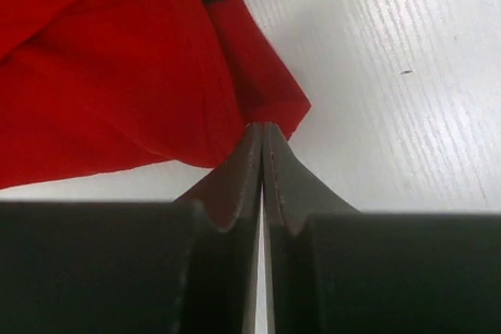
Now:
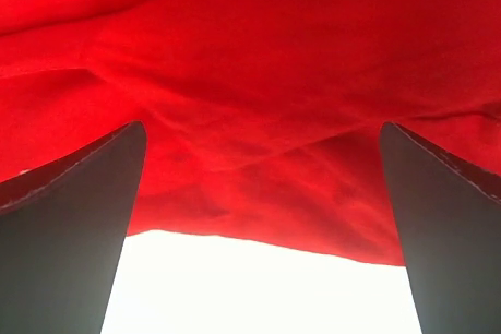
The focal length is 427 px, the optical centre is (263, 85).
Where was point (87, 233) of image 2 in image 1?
on the gripper
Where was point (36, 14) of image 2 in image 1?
out of view
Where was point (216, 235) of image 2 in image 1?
hidden
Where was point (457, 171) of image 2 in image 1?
on the gripper
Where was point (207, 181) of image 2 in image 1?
hidden
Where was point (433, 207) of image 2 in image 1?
on the gripper
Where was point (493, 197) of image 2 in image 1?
on the gripper
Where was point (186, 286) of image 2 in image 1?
out of view
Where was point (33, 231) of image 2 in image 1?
on the gripper
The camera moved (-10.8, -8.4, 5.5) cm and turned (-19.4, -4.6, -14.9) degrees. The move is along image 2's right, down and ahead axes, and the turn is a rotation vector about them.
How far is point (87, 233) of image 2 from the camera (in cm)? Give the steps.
Same point in image 1: it moves with the camera, so can't triangulate
Depth ≈ 10.3 cm
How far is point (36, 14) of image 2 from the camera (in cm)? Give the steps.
Same point in image 1: out of view, so can't triangulate
Depth ≈ 20.5 cm
